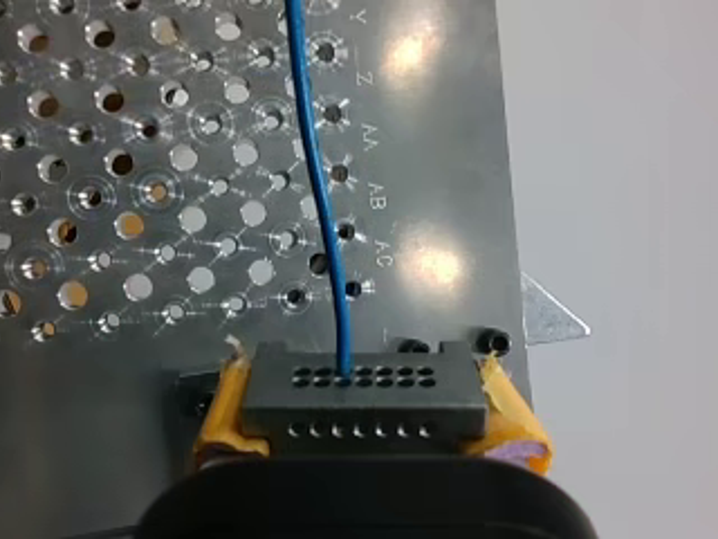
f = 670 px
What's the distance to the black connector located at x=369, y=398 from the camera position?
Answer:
11.2 centimetres
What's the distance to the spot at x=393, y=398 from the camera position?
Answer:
11.2 centimetres
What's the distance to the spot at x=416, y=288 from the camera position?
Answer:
23.8 centimetres
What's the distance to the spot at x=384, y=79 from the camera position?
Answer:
23.3 centimetres
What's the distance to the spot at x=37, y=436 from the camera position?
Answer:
21.5 centimetres
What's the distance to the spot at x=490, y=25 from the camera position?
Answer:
24.0 centimetres
